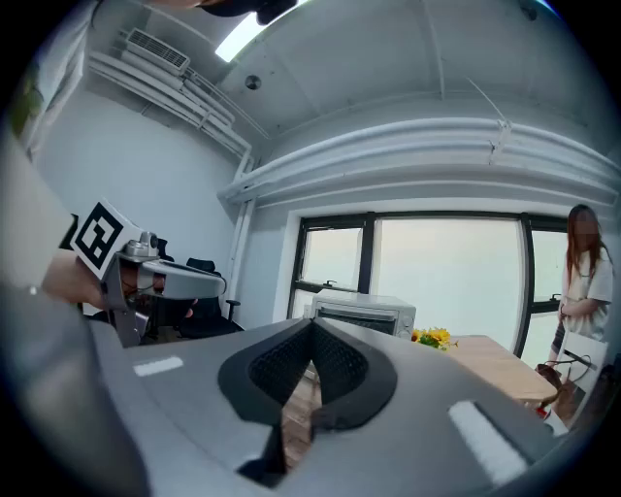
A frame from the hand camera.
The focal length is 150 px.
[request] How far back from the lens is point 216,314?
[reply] 1.43 meters.
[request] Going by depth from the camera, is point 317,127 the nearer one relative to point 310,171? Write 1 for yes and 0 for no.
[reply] 0
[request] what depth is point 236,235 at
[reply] 1.97 meters.
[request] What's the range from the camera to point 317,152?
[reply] 1.02 meters.
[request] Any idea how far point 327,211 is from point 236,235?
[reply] 1.35 meters.
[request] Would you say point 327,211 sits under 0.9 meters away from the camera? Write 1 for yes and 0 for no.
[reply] 0
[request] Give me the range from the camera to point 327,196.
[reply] 1.53 meters.
